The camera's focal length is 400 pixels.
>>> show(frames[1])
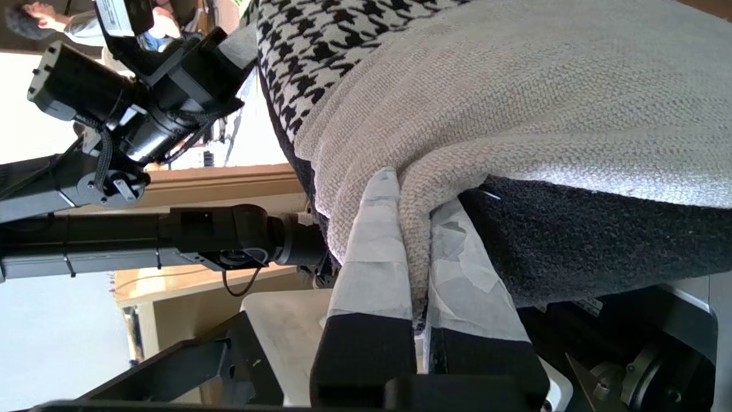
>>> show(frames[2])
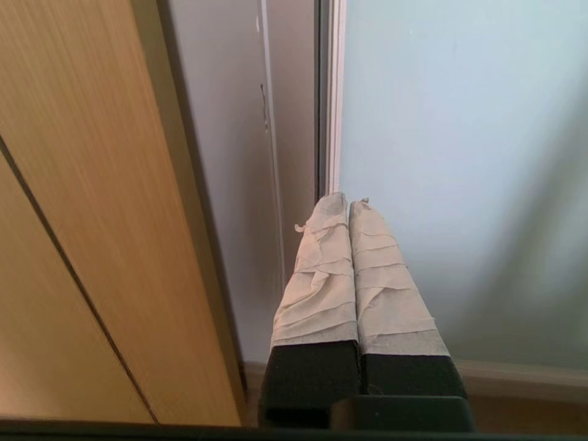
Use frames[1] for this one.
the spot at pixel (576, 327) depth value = 490 millimeters
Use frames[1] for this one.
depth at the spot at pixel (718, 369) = 375 millimeters
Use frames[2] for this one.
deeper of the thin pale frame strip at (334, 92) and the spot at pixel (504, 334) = The spot at pixel (504, 334)
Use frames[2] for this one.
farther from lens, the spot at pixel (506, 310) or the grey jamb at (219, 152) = The spot at pixel (506, 310)
